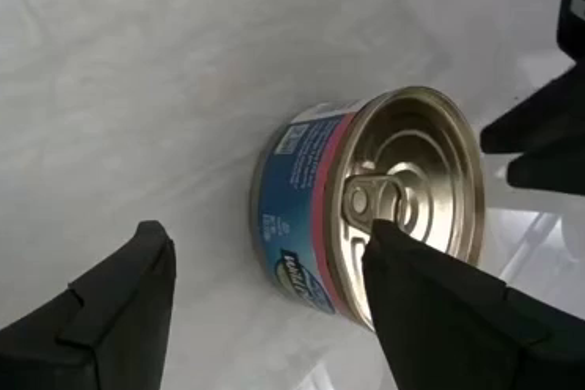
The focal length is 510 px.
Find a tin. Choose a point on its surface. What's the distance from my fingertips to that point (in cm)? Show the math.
Where the fingertips would meet: at (267, 249), depth ≈ 11.0 cm
Tin: at (375, 158), depth ≈ 16.3 cm
Ahead = object depth - fingertip depth = 16.3 - 11.0 = 5.3 cm
Right of the fingertips ≈ 3.9 cm
Down from the fingertips ≈ -2.0 cm
Distance = sqrt(ahead^2 + right^2 + down^2) = sqrt(5.3^2 + 3.9^2 + (-2.0)^2) = 6.9 cm
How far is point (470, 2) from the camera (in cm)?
27.6
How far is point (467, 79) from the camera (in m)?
0.275
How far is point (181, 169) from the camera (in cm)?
16.7
